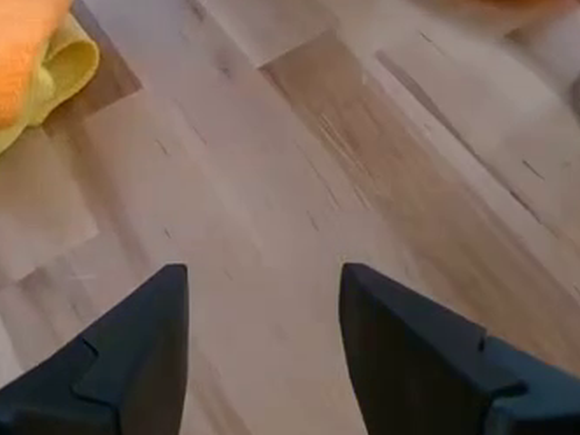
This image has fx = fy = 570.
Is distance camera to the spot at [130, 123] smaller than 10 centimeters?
nope
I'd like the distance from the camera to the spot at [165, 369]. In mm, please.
about 78 millimeters
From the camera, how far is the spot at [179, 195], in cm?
about 20.9 centimeters
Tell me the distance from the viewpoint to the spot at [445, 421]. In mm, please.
about 72 millimeters
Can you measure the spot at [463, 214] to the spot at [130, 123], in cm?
about 13.1 centimeters
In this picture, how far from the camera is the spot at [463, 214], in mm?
about 212 millimeters
